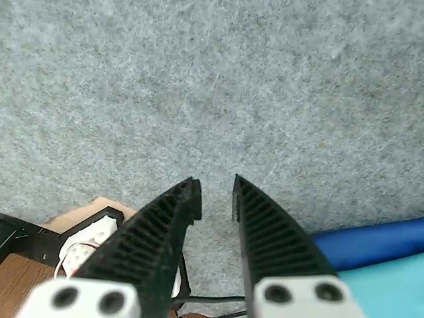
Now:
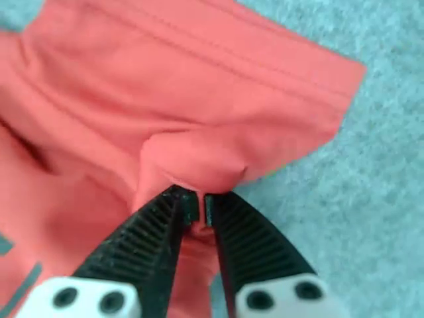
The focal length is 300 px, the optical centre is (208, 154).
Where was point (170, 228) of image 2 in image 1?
on the gripper
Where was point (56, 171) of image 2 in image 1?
out of view
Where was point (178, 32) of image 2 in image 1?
out of view
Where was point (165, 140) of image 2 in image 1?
out of view
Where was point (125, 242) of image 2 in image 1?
on the gripper
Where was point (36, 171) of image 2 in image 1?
out of view
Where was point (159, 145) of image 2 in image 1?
out of view
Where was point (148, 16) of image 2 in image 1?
out of view
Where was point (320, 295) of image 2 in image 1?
on the gripper
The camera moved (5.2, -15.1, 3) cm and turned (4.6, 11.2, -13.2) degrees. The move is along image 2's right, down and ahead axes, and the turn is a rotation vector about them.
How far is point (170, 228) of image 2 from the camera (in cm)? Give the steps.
Match in image 1: it moves with the camera, so can't triangulate
Depth by eye ≈ 10.2 cm
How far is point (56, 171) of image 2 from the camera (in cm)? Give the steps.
Match in image 1: out of view, so can't triangulate
Depth by eye ≈ 13.1 cm
